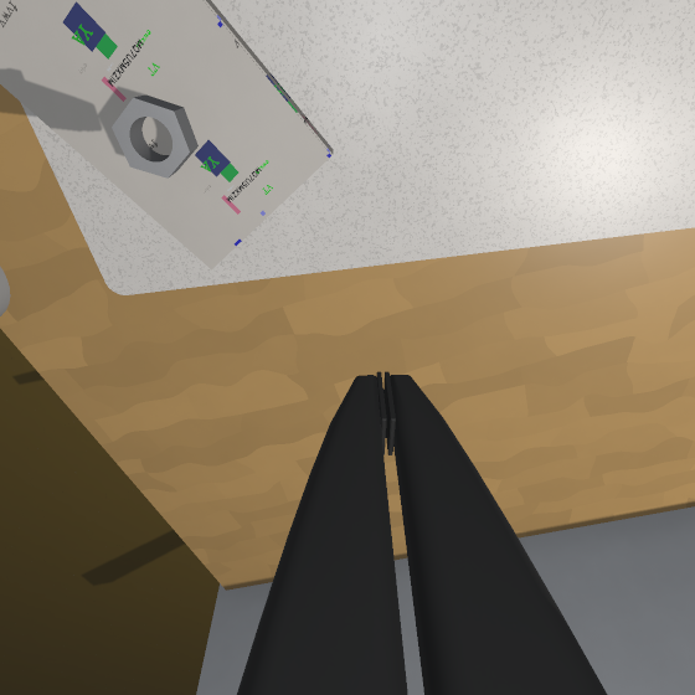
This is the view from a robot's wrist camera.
How far away from the viewer does pixel column 667, row 602 sit in millimeters?
468
How far from pixel column 108, row 629 is the nut seen at column 138, row 143 in millimeters?
2668
depth from camera for pixel column 341, row 390
(in millimeters)
420
Pixel column 108, row 629 is it farther from camera than the nut seen at column 138, row 143? Yes or no?
yes
